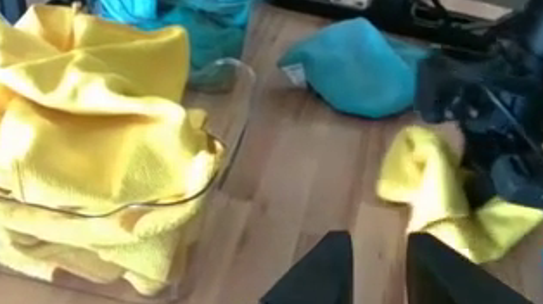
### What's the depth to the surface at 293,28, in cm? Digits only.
72.6

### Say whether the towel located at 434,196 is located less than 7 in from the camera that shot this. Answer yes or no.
no

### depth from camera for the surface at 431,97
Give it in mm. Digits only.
402

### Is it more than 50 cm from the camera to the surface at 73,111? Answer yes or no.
no

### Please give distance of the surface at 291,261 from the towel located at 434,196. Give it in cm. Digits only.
12.2

